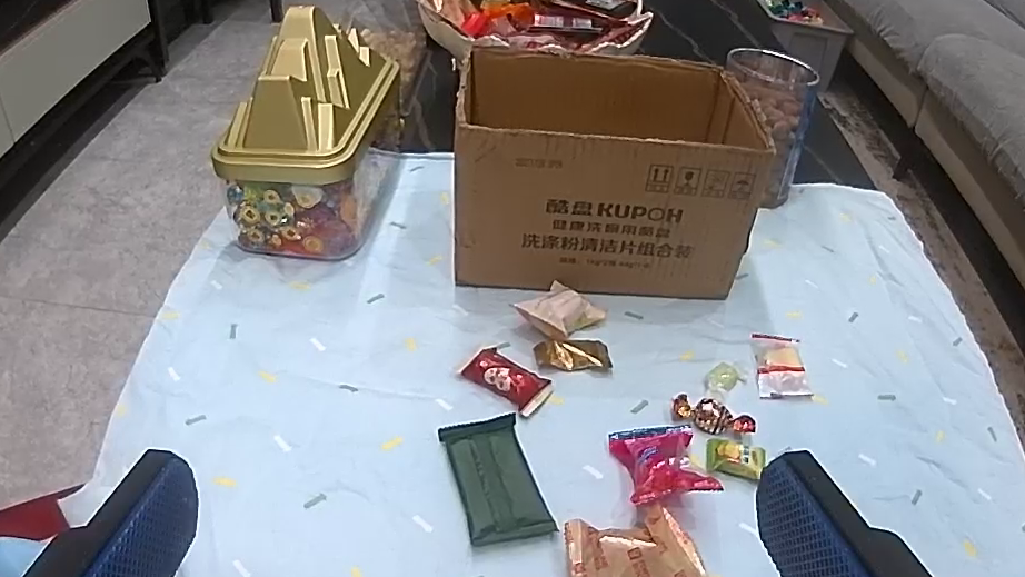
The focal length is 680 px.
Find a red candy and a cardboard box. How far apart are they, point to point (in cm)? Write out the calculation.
Red candy: at (654, 457), depth ~ 40.1 cm
Cardboard box: at (605, 176), depth ~ 48.0 cm
Gap across the image ~ 18.3 cm
Depth gap = 48.0 - 40.1 = 7.9 cm
Total distance = sqrt(gap across the image**2 + depth gap**2) = sqrt(18.3**2 + 7.9**2) = 19.9 cm
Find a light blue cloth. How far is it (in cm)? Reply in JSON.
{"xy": [302, 387], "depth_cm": 47.7}
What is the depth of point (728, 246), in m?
0.515
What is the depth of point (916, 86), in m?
1.356
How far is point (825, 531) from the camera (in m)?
0.085
